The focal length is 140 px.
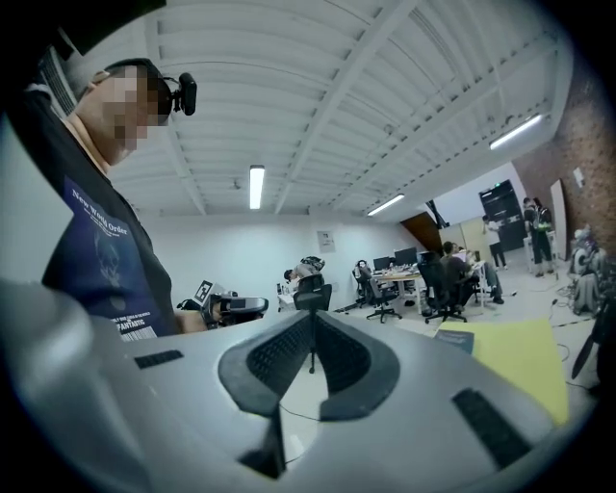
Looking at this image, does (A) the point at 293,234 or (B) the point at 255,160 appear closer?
(B) the point at 255,160

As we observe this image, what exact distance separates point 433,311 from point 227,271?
390.3 cm

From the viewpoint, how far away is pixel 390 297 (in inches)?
88.14

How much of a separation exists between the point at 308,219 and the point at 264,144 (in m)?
2.217

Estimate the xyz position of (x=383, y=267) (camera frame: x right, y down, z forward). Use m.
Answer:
(1.972, 0.660, 3.620)

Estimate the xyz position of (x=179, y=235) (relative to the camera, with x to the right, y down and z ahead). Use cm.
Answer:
(-279.7, -15.3, 250.5)

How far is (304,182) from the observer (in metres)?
2.714

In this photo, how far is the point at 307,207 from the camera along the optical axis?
12.651 ft

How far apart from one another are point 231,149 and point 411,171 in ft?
11.274

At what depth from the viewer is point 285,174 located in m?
2.394

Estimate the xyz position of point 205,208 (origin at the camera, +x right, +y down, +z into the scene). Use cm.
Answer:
(-232.0, -75.9, 278.9)

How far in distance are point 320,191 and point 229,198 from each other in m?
1.965

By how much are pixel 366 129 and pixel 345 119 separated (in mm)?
358

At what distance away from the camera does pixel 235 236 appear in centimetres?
295.7

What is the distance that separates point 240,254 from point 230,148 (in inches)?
80.24

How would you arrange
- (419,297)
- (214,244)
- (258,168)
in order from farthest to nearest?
1. (214,244)
2. (419,297)
3. (258,168)

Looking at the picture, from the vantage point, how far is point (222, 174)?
2.053 m

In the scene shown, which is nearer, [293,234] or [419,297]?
[419,297]

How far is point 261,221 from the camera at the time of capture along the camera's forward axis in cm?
324.4

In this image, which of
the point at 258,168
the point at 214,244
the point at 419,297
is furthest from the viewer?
the point at 214,244

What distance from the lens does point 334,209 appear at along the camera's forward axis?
382.8 cm

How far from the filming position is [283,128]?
149.0cm
